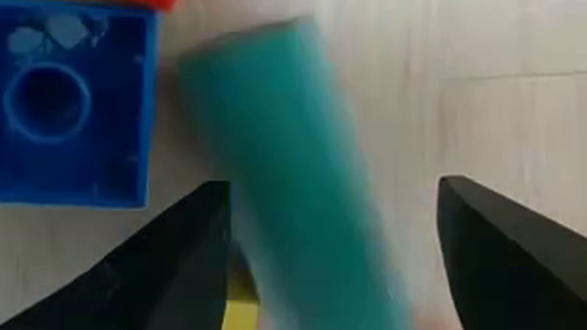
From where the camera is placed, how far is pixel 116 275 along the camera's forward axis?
0.234 feet

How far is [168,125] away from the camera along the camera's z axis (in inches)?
4.58

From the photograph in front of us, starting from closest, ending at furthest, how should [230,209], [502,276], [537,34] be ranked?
[502,276] < [230,209] < [537,34]

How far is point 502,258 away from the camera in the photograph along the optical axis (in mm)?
82

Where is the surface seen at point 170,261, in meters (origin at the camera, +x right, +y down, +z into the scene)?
(-0.015, 0.012, 0.075)

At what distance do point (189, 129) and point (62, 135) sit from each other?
3.0 cm

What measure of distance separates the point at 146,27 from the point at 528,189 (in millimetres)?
91

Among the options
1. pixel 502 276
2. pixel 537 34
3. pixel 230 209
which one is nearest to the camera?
pixel 502 276

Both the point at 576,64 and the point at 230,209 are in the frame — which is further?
the point at 576,64

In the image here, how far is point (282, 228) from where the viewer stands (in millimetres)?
108

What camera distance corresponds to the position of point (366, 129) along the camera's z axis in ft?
0.407

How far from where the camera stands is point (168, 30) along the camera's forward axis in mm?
111

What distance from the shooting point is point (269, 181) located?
0.106 metres

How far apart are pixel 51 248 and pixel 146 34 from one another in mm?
54

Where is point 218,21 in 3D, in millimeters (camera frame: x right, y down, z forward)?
(-14, -27, 112)

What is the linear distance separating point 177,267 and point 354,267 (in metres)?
0.044

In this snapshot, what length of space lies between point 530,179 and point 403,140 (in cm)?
3.1

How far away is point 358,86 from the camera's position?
0.398ft

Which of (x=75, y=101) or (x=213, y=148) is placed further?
(x=213, y=148)

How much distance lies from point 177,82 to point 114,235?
0.033m

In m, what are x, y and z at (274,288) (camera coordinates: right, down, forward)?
(-0.004, 0.022, 0.114)

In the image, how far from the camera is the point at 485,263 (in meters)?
0.086

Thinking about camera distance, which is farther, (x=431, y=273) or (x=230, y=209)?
(x=431, y=273)
